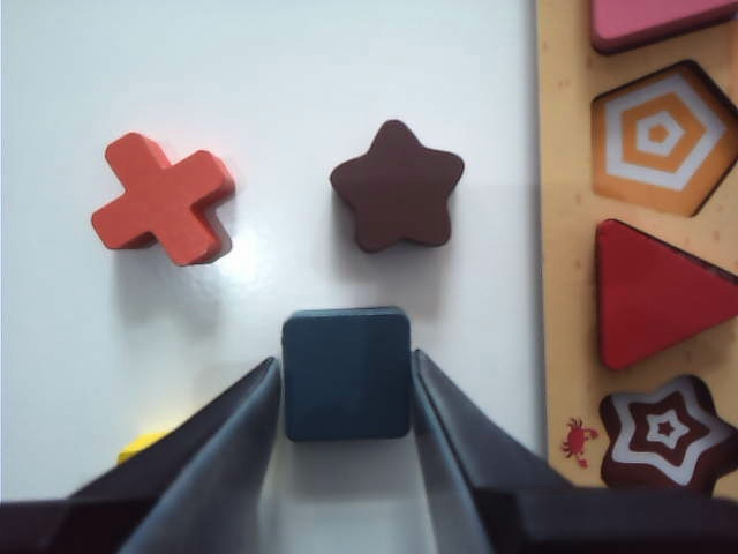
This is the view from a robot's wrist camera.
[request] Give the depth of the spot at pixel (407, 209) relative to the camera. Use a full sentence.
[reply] The spot at pixel (407, 209) lies at roughly 14 cm from the camera.
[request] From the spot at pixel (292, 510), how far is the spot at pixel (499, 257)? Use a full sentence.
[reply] Taking depth into account, the spot at pixel (292, 510) and the spot at pixel (499, 257) are 9 cm apart.
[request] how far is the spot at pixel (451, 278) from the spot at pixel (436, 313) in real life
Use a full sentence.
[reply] The direct distance between the spot at pixel (436, 313) and the spot at pixel (451, 278) works out to 1 cm.
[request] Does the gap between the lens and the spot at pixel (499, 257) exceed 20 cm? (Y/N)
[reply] N
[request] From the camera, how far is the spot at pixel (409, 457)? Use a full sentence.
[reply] The spot at pixel (409, 457) is at a depth of 15 cm.
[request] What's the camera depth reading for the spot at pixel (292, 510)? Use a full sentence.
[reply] The distance from the camera to the spot at pixel (292, 510) is 15 cm.
